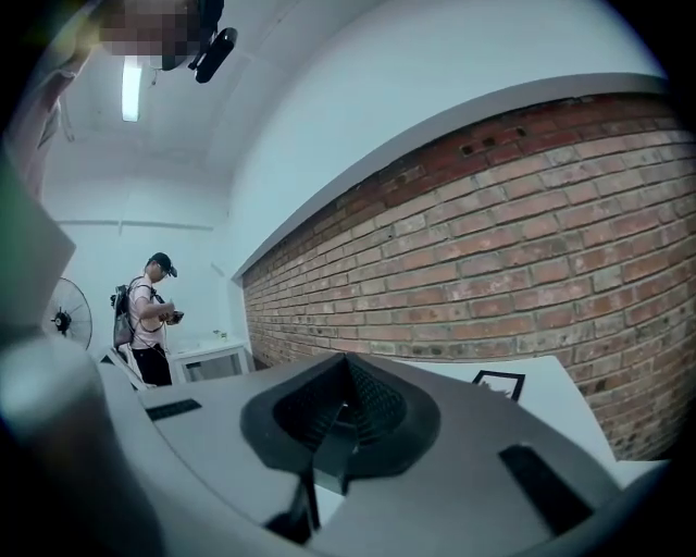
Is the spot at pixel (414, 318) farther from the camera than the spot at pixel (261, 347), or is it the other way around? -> spot at pixel (261, 347)
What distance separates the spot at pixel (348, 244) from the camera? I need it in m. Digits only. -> 0.683
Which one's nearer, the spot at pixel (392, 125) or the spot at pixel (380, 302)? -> spot at pixel (392, 125)
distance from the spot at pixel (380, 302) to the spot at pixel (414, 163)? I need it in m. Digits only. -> 0.509
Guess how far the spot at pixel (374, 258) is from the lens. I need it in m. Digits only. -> 0.599
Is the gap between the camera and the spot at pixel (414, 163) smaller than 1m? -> Yep
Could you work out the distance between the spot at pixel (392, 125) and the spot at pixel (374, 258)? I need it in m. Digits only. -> 0.443
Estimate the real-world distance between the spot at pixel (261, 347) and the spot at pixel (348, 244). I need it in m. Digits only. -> 1.424
